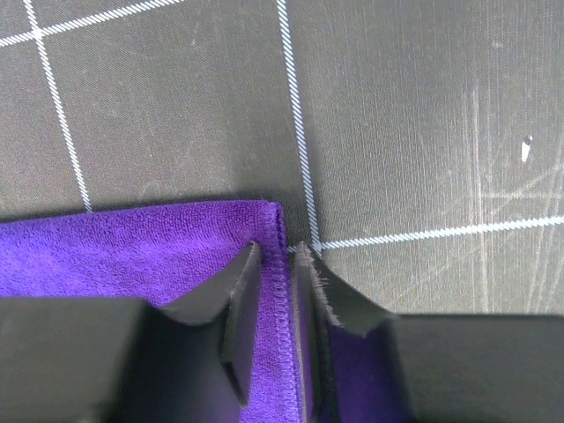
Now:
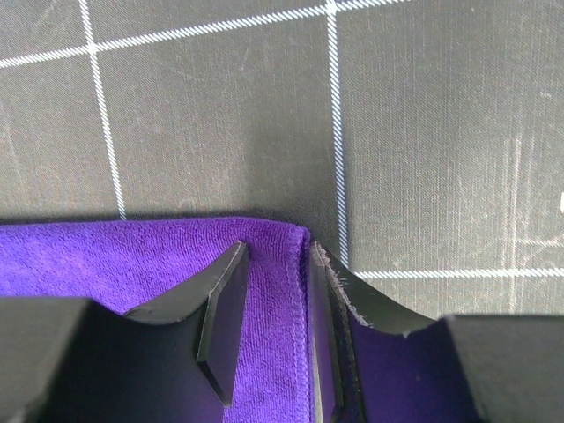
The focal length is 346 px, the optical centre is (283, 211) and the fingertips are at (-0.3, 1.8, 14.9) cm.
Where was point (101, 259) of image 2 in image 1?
[71, 254]
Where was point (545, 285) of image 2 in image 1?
[514, 239]
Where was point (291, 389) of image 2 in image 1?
[275, 368]
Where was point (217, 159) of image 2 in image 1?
[177, 139]
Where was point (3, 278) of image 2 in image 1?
out of view
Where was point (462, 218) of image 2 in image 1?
[427, 177]
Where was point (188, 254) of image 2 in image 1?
[158, 242]
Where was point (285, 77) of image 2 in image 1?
[238, 48]
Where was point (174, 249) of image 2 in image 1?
[143, 238]
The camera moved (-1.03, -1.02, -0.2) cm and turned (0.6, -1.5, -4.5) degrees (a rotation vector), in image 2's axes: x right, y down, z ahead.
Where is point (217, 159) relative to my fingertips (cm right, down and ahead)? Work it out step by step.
Match in image 1: (177, 139)
Lens distortion: small
Corrected for the turn = (177, 139) rotated by (-0.6, 1.5, 4.5) degrees = (193, 136)
Parallax in x = 193 - 217 = -24 px
Pixels from centre = 193 - 283 = -90 px
Depth = (focal length * move right - pixels from centre * move ahead) / parallax = (346 * (-1.03) - (-90) * (-0.2)) / (-24) = (-356.38 - 18) / (-24) = -374.38 / (-24) = 15.6 cm
Right of the camera = (x - centre x) * depth / focal length = (217 - 283) * 15.6 / 346 = -3.0 cm
Down from the camera = (y - centre y) * depth / focal length = (159 - 211) * 15.6 / 346 = -2.3 cm
From the fingertips = (right, down, depth) - fingertips = (-3.0, -2.3, 15.6) - (-0.3, 1.8, 14.9) = (-2.7, -4.1, 0.7) cm
Between the fingers? no
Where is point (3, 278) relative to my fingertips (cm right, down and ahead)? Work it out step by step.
Match in image 1: out of view, so can't triangulate
Estimated depth ~ 17.9 cm
Right of the camera ~ -14.7 cm
Down from the camera ~ 3.6 cm
From the fingertips = (right, down, depth) - fingertips = (-14.7, 3.6, 17.9) - (-0.3, 1.8, 14.9) = (-14.4, 1.8, 3.0) cm
Between the fingers? no
